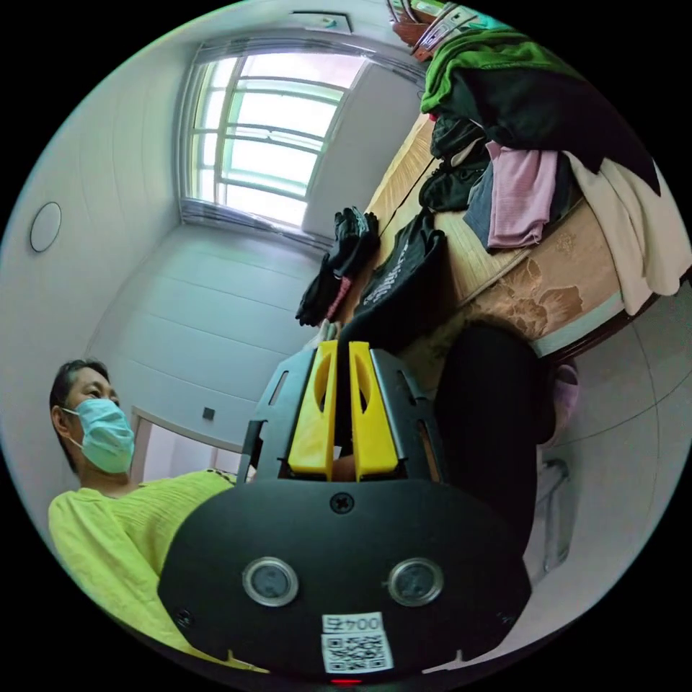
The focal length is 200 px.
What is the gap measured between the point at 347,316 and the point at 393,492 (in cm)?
124.3

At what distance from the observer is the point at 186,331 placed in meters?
1.89

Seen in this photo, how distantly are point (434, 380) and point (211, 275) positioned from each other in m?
2.96

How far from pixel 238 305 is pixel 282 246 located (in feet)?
4.38

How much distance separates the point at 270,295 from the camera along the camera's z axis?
98.59 inches

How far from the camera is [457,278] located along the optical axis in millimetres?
393

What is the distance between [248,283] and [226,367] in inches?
46.83

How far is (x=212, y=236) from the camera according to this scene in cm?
246.7

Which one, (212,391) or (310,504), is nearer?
(310,504)

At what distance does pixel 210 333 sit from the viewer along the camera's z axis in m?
2.01

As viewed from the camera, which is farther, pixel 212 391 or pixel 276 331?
pixel 276 331

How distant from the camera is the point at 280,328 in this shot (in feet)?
7.83

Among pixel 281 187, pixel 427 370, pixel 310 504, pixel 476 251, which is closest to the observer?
pixel 310 504

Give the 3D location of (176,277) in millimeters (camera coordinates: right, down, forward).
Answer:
(-2324, -1021, 2034)

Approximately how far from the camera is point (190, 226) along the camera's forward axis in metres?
2.36

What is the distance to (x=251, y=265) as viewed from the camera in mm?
2555

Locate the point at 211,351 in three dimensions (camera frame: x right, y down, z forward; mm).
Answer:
(-1525, -22, 1950)

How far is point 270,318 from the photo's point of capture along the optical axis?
238.0 centimetres

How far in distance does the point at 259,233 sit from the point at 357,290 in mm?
2608

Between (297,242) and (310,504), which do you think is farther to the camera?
(297,242)

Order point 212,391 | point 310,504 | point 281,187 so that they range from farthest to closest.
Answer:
point 281,187 → point 212,391 → point 310,504

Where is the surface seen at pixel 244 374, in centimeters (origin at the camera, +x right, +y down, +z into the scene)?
(-113.1, 22.8, 201.3)

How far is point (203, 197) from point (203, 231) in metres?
0.62
